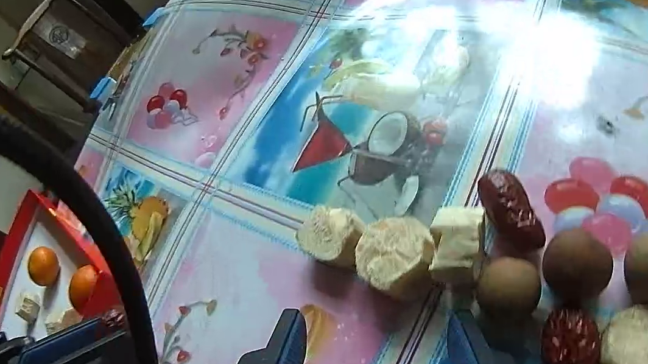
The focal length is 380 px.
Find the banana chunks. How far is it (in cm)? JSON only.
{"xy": [394, 257], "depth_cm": 12.5}
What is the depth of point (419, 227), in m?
0.13
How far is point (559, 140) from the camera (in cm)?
13.9
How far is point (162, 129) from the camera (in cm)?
25.5
